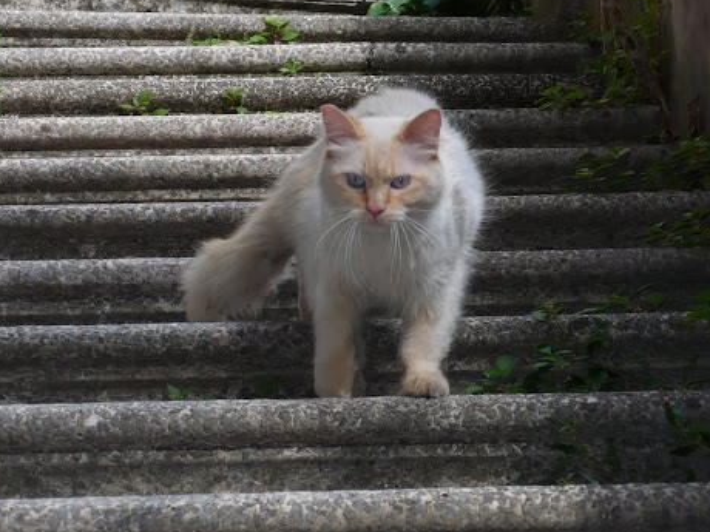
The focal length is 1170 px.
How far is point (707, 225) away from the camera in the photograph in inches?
137

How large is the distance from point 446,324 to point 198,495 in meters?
0.84

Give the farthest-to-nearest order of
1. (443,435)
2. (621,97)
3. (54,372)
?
(621,97)
(54,372)
(443,435)

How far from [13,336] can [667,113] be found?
234 cm

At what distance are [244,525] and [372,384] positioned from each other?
34.1 inches

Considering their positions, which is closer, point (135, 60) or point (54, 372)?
point (54, 372)

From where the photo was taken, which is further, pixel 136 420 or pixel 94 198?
pixel 94 198

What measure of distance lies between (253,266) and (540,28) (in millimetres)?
2497

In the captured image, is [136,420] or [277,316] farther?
[277,316]

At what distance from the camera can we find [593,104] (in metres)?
4.36

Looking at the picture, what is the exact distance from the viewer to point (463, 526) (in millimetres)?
2242

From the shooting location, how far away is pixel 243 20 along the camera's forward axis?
5.52 meters

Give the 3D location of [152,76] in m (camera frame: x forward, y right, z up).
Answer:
(4.89, -0.83, 0.78)

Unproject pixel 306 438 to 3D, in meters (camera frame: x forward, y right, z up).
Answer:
(2.58, -0.11, -0.38)

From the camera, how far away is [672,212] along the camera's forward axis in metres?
3.55

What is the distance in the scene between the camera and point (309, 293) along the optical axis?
308cm

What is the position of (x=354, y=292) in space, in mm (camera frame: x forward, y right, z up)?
(2910, -2, -65)

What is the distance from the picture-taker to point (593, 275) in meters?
3.29

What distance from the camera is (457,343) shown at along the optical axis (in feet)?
9.82

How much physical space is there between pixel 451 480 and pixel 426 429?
12 cm

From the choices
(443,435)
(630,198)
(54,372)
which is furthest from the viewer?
(630,198)

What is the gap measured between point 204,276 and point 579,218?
119 centimetres

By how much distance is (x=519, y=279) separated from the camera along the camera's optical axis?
10.9 feet
